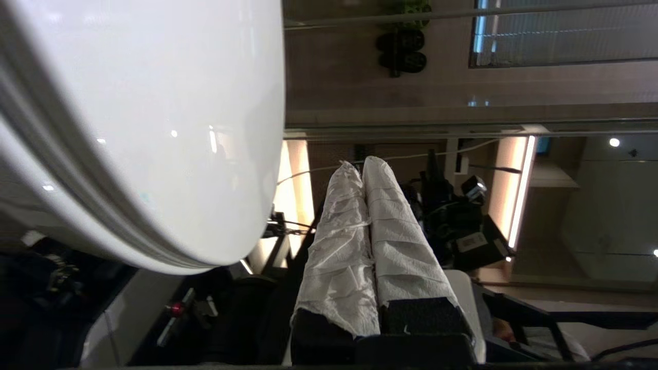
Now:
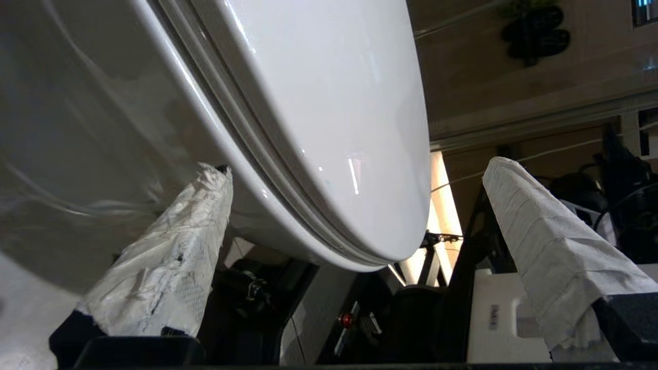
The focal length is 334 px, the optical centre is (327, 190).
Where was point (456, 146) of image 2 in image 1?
[319, 138]
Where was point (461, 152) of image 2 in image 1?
[324, 144]
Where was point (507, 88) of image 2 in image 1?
[373, 92]
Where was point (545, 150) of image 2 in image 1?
[391, 155]
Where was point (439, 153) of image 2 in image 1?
[303, 141]
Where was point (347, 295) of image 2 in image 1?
[182, 280]
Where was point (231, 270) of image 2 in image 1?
[29, 253]
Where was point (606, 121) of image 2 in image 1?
[438, 140]
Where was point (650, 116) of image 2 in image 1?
[465, 142]
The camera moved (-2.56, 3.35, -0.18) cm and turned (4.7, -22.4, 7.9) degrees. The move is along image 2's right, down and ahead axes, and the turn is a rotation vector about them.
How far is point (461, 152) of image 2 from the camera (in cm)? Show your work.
In image 1: (324, 144)
Lens distortion: small
Corrected for the turn = (324, 144) rotated by (-4.7, 22.4, -7.9) degrees = (455, 161)
Parallax in y = 161 - 152 = 9 px, too small to triangulate
Estimated depth ≈ 123.1 cm
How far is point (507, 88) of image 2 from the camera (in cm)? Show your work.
In image 1: (373, 92)
Lens distortion: small
Corrected for the turn = (373, 92) rotated by (-4.7, 22.4, -7.9) degrees = (504, 95)
Parallax in y = 95 - 88 = 7 px, too small to triangulate
Estimated depth ≈ 140.7 cm
